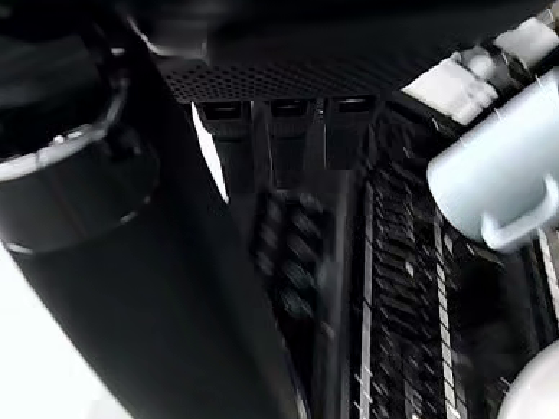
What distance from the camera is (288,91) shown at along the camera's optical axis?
81mm

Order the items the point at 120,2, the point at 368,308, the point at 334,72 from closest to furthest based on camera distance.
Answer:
the point at 120,2 → the point at 334,72 → the point at 368,308

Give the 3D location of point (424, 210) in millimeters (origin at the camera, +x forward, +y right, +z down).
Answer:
(502, 162, 3)

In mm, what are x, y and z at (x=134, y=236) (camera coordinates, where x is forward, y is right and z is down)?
(56, -19, 4)

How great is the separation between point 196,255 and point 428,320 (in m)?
0.393

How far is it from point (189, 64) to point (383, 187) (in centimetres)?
43.6

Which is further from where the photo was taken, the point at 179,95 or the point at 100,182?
the point at 179,95

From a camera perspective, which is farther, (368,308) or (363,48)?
(368,308)

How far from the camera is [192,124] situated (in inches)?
2.56

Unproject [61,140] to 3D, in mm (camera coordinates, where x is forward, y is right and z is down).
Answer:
(49, -25, -8)

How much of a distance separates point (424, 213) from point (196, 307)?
0.469 meters

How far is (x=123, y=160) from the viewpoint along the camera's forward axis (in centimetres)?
5.2

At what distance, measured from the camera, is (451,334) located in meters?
0.414

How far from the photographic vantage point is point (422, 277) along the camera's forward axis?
0.439 metres

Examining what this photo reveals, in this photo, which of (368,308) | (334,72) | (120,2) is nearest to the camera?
(120,2)

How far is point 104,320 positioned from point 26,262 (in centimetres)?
1.3

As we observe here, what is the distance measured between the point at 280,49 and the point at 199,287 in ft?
0.112

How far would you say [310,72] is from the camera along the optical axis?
0.073 metres

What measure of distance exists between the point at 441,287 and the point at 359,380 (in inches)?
6.48

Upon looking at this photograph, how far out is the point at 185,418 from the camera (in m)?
0.072

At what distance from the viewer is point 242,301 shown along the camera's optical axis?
0.232 ft

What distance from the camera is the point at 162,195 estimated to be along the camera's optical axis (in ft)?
0.186

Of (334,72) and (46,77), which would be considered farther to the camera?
(334,72)
